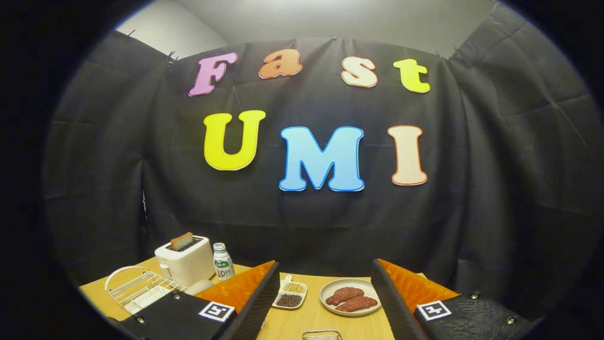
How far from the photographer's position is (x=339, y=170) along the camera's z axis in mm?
783

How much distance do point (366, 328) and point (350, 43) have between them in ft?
4.510

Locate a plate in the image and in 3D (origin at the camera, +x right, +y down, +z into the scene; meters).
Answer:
(352,297), at (0.136, 0.436, 0.452)

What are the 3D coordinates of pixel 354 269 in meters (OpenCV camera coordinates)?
(0.220, 0.502, 0.735)

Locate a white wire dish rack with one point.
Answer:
(136, 286)

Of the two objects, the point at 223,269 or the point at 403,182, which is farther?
the point at 403,182

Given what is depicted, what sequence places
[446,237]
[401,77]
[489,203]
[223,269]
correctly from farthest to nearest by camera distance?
[401,77], [446,237], [489,203], [223,269]

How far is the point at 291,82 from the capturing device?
84.0 centimetres

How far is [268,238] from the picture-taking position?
0.795 metres

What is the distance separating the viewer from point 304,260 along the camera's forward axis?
2.524 ft

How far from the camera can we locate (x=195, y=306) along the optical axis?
0.194ft

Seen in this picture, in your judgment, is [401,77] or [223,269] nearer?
[223,269]

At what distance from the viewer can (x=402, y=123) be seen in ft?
2.518

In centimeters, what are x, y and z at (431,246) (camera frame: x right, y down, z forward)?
(58.9, 39.8, 68.5)

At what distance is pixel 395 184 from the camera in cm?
74.7

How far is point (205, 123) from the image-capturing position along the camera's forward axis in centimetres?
86.6

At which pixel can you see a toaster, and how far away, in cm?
(186,259), 44.9 cm

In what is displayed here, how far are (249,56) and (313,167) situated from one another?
2.637 feet

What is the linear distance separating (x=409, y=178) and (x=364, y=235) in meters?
0.340

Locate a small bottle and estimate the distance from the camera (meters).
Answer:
(221, 261), 0.483 meters

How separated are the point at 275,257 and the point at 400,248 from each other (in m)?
0.563
